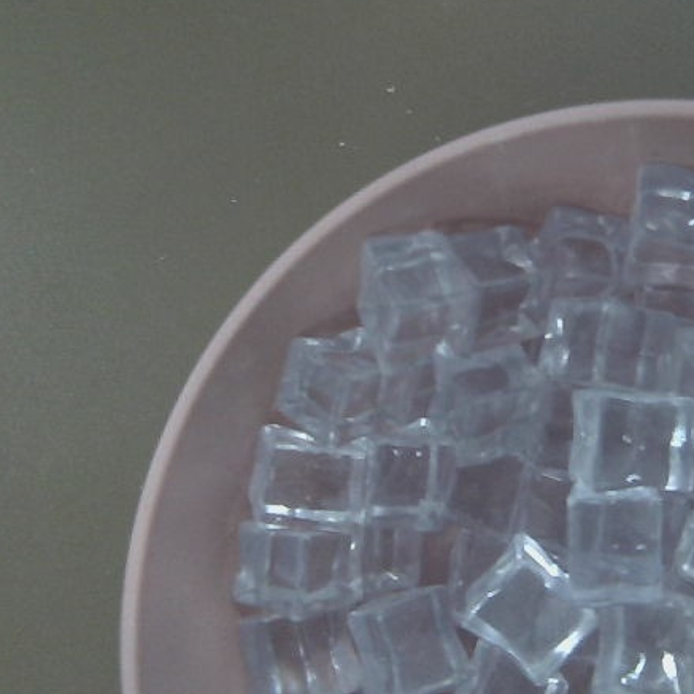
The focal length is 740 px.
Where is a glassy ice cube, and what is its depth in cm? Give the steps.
Pixel: (523, 609)
Opposite edges: (486, 572), (572, 648)
Size in the image = sqrt((572 - 486)^2 + (648 - 572)^2) = 115 px
Real size ≈ 2.6 cm
Distance = focal length * real size / size in the image = 740 * 2.6 / 115 = 16.7 cm
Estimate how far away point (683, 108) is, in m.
0.14
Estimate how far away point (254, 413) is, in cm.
16.5
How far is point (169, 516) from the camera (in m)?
0.15
